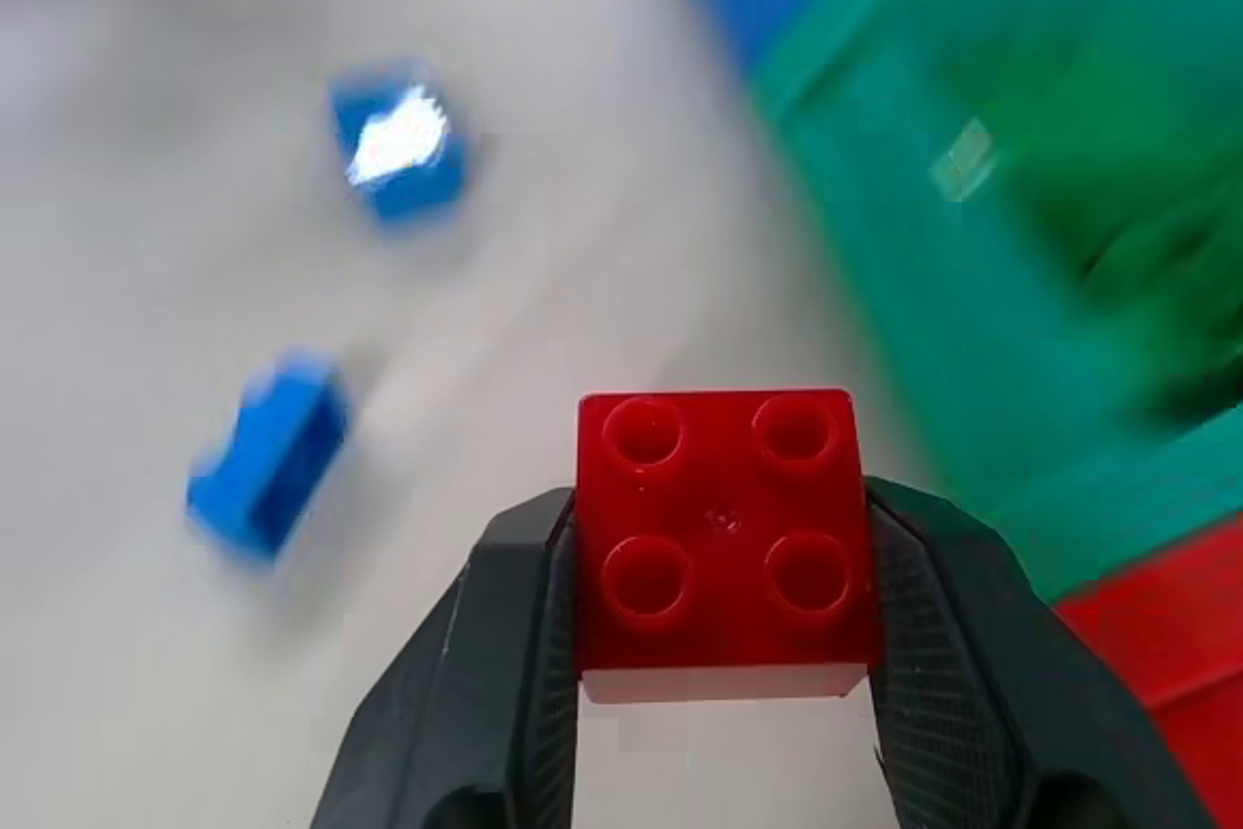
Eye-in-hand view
Prompt: If the red block seen at (722, 507) shifted slightly left in the frame, would the horizontal distance between the red block seen at (722, 507) and the small blue block seen at (250, 497) shrink?
Response: yes

Prompt: If a detector's box for the red block seen at (722, 507) landed squarely on the small blue block seen at (250, 497), is the box displaced to the right or left of where it belongs?
Response: left

Prompt: For a time-of-flight sensor at the lens, would the red block seen at (722, 507) or the small blue block seen at (250, 497) return its echo later? Answer the small blue block seen at (250, 497) or the red block seen at (722, 507).
Response: the small blue block

